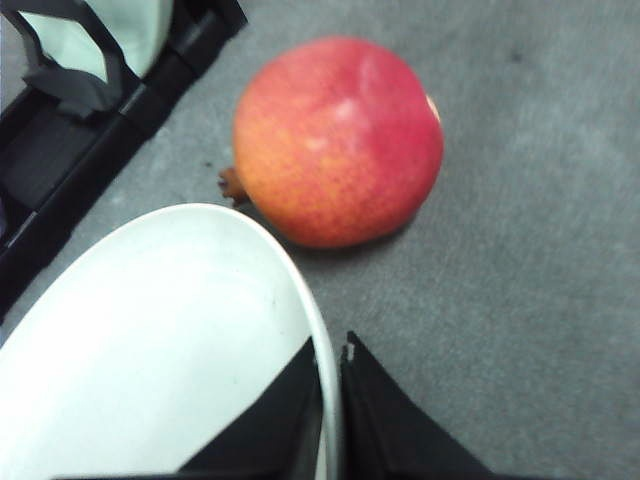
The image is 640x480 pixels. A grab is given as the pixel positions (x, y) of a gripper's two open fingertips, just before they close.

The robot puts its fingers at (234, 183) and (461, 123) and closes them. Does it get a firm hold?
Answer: Yes

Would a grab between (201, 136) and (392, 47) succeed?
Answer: No

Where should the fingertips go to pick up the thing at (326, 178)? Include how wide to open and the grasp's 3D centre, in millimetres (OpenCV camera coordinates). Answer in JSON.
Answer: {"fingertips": [[236, 204], [454, 100]], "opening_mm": 90, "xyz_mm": [4, -32, 171]}

